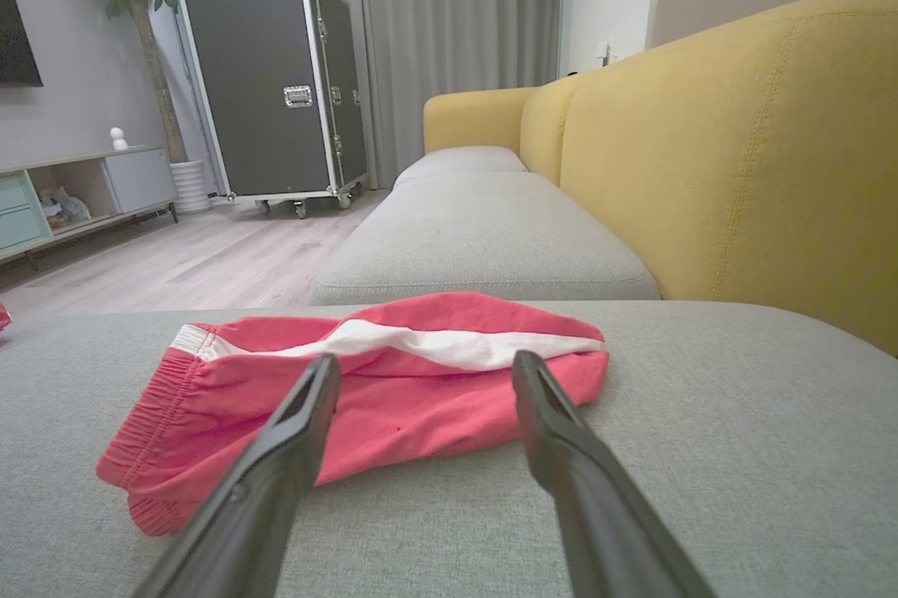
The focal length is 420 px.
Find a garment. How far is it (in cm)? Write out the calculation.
Pixel: (424, 404)
Edge pixels: (109, 447), (578, 321)
Span in the image = √((578 − 109)² + (447 − 321)²) = 486 px
Physical span ≈ 29.2 cm
Distance = focal length × physical span / span in the image = 420 × 29.2 / 486 = 25.2 cm
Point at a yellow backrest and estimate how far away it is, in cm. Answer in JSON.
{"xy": [765, 157], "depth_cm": 48.7}
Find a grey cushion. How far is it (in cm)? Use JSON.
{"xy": [482, 232], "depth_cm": 75.7}
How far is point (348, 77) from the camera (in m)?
2.890
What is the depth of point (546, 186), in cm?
123.0
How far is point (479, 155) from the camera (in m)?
2.117
